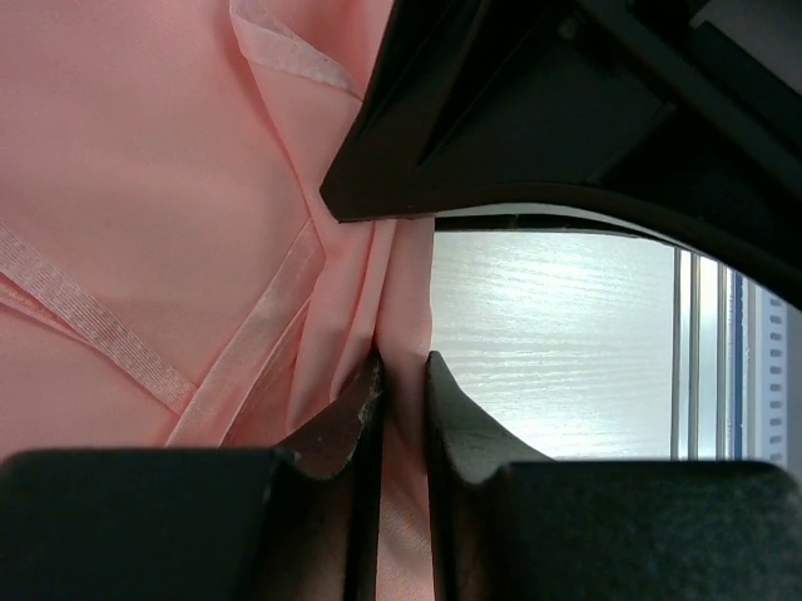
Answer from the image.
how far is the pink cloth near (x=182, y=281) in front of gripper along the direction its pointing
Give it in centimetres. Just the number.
0.6

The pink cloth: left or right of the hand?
left

